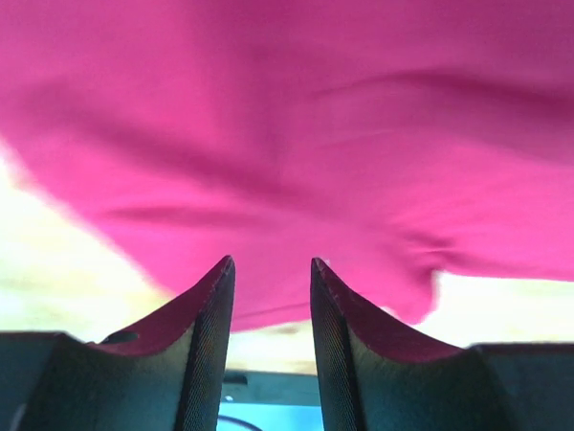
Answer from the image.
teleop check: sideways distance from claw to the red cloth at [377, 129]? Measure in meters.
0.042 m to the right
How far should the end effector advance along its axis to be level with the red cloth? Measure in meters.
Approx. 0.042 m
